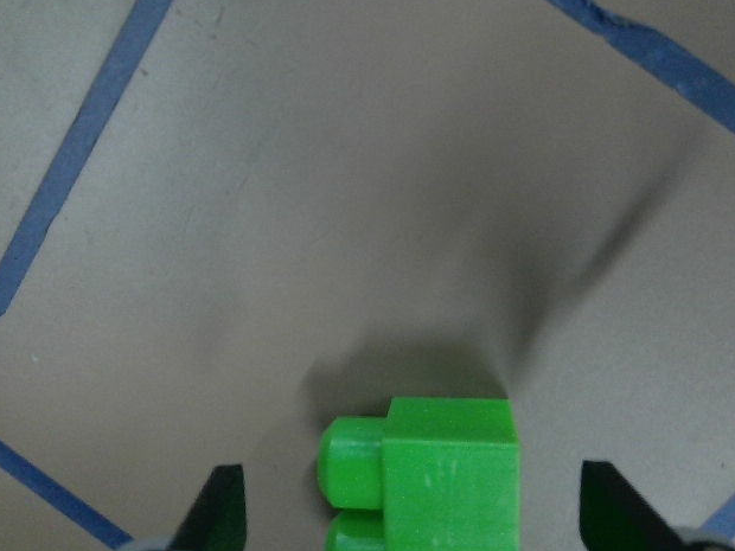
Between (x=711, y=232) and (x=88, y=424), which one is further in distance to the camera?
(x=88, y=424)

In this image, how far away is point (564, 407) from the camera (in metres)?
0.173

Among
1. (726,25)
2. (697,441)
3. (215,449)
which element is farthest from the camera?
(215,449)

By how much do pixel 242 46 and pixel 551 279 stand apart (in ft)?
0.385

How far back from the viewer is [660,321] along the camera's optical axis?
0.164 meters

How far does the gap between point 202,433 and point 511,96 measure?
0.151 meters

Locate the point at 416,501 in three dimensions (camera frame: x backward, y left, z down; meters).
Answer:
(-0.150, -0.013, 0.062)

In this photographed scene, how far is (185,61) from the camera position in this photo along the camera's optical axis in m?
0.171

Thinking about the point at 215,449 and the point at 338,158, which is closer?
the point at 338,158

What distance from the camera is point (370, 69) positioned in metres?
0.163

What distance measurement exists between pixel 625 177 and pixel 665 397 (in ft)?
0.225

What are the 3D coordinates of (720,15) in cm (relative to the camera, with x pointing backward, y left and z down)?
(-14.7, -9.5, -7.0)

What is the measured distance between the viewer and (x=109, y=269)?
18.7 centimetres

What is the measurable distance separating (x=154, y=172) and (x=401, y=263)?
0.280 ft

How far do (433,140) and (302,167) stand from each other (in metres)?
0.041

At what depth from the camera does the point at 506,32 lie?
6.14 inches

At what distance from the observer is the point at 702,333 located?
163 mm

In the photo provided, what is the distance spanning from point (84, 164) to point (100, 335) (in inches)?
2.32

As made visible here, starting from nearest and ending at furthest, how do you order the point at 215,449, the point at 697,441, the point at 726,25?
the point at 726,25
the point at 697,441
the point at 215,449

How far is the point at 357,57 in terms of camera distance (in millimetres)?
163

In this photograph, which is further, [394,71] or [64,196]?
[64,196]

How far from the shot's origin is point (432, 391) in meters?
0.178

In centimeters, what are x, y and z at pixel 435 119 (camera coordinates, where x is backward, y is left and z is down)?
(-16.3, -2.0, -4.6)
